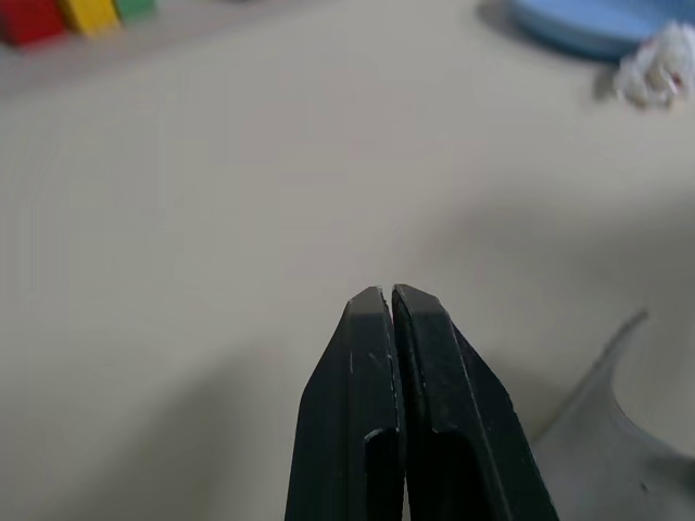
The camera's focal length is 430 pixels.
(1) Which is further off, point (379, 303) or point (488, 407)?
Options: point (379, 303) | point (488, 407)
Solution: point (379, 303)
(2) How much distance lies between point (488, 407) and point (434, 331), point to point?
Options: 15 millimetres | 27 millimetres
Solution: 15 millimetres
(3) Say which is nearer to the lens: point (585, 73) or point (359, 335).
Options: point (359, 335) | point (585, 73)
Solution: point (359, 335)
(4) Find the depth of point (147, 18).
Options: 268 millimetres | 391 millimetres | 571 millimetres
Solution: 391 millimetres
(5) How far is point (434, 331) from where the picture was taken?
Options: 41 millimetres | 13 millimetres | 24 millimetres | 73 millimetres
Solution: 73 millimetres
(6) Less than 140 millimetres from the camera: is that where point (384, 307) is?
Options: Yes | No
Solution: Yes
